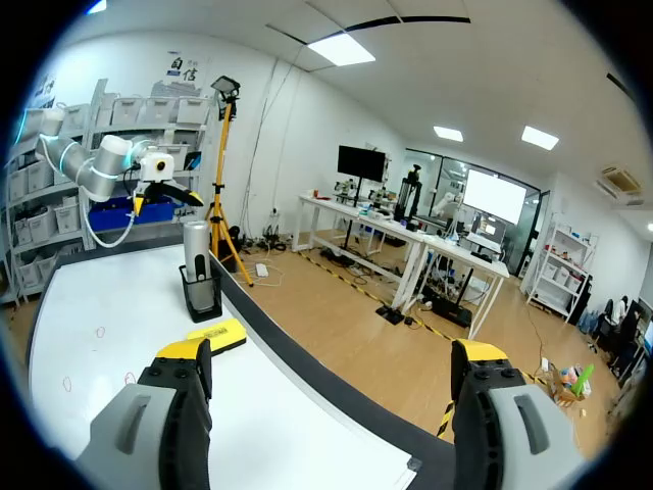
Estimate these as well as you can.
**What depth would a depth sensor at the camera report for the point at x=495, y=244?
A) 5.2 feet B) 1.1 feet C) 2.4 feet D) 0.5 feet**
A

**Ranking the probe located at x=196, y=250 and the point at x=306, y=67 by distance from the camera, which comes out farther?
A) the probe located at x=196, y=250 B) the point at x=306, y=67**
B

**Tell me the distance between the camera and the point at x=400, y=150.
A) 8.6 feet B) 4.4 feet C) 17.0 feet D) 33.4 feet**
C

